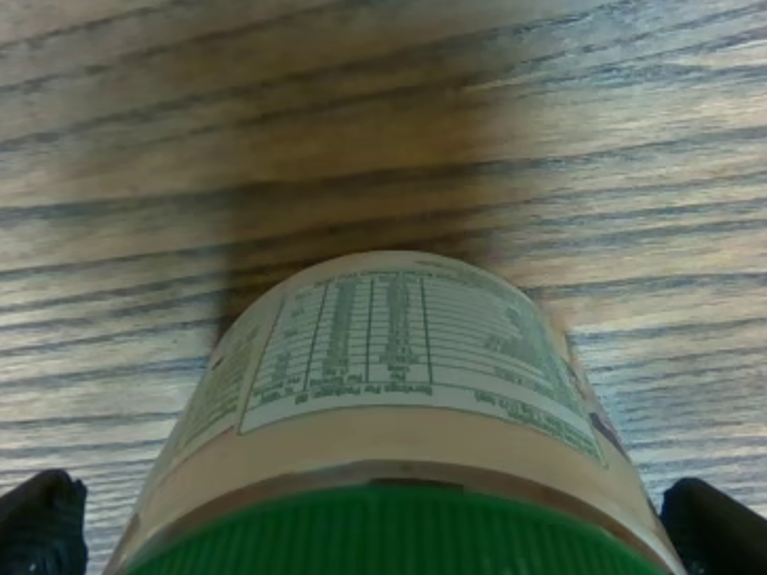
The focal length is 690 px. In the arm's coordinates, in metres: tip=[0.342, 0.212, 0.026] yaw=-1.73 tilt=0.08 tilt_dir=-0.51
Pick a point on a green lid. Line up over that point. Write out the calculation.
Green lid: pixel (388, 561)
Going straight down, the gripper lands at: (385, 392)
Offset right in the picture ≈ -0.001 m
Offset up in the picture ≈ 0.023 m, ignoring height (the point only appears below the landing spot because of the viewpoint)
Picture right, in the arm's axes = (cos(yaw), sin(yaw)) = (cos(-1.73), sin(-1.73)) = (-0.159, -0.987)
Picture up, in the arm's axes = (-sin(yaw), cos(yaw)) = (0.987, -0.159)
Move = offset right × picture right + offset up × picture up = -0.001 × (-0.159, -0.987) + 0.023 × (0.987, -0.159) = (0.023, -0.003) m
Target = tip + move = (0.342, 0.212) + (0.023, -0.003) = (0.365, 0.209) m
Length of the move = √(0.023² + (-0.003)²) = 0.023 m
Lined up before the move (within 0.02 m)? 0.023 ≥ 0.02, so no
